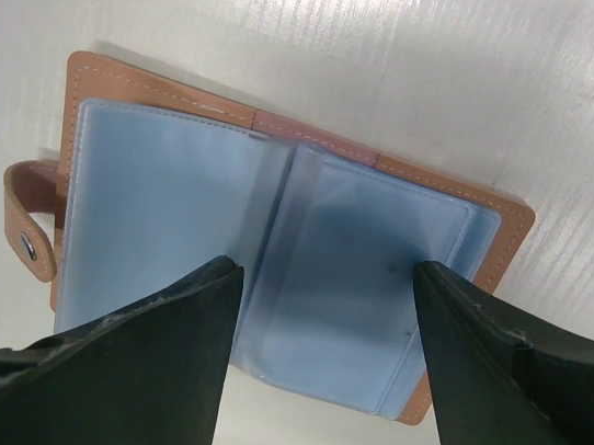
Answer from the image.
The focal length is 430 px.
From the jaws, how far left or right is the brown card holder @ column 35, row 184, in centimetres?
Estimate: 10.1 centimetres left.
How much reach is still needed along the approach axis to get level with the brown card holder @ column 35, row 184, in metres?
Close to 0.021 metres.
